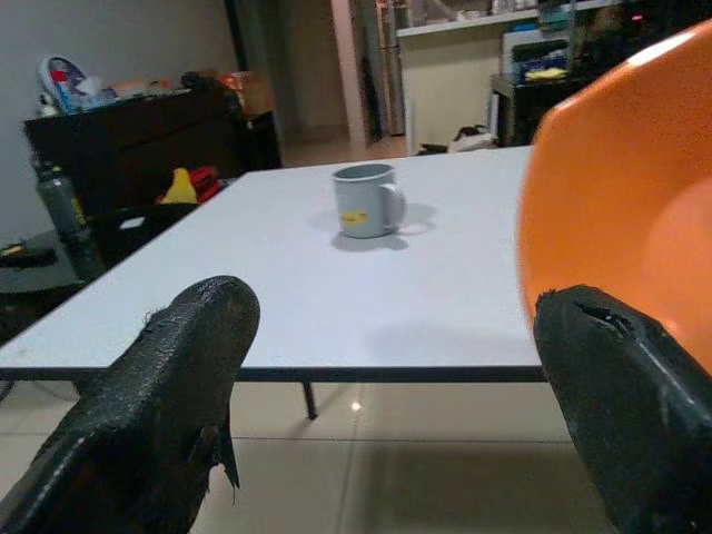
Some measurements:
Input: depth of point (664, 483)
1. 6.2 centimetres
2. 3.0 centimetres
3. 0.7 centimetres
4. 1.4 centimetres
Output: 1
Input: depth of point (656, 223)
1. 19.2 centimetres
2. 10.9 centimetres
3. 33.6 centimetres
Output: 1
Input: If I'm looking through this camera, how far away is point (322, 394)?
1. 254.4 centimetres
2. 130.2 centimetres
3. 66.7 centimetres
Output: 2
